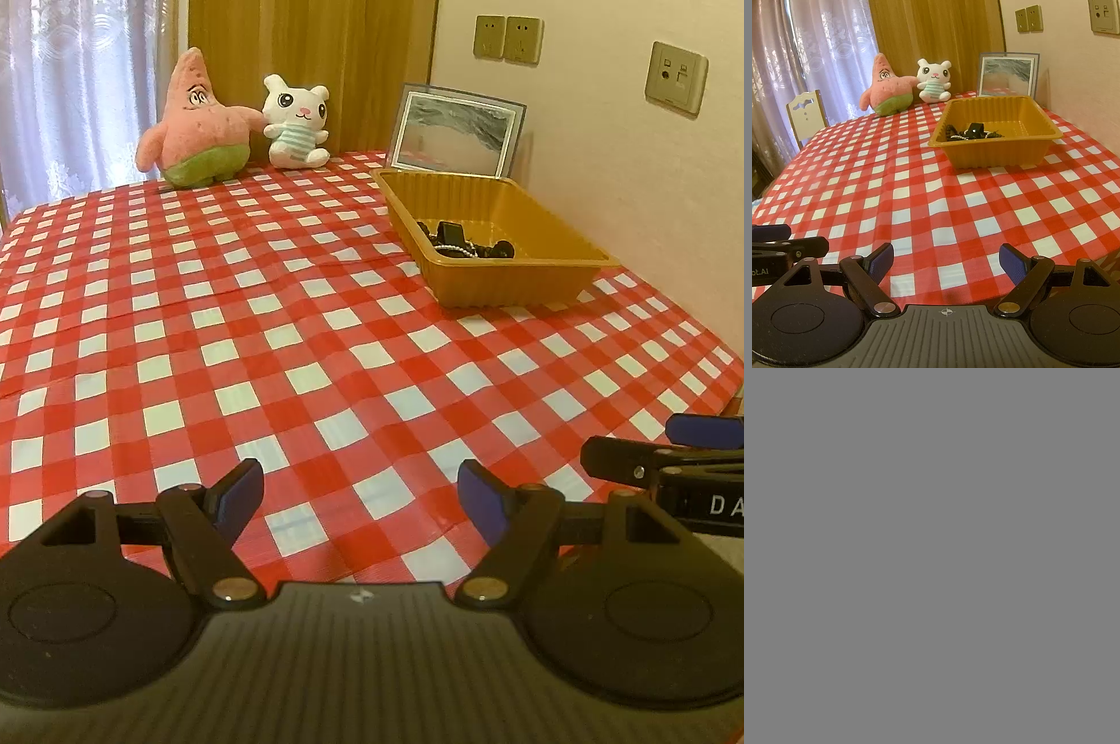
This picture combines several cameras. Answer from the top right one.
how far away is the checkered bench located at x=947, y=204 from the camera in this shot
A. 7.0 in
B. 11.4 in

B.

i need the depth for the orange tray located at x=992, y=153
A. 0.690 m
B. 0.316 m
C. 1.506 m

B.

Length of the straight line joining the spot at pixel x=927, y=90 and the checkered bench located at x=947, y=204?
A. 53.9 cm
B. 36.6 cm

A.

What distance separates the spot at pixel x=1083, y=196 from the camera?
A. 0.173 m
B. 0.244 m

B.

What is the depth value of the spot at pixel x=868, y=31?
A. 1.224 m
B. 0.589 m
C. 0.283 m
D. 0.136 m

A.

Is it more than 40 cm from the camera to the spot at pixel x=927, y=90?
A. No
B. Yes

B.

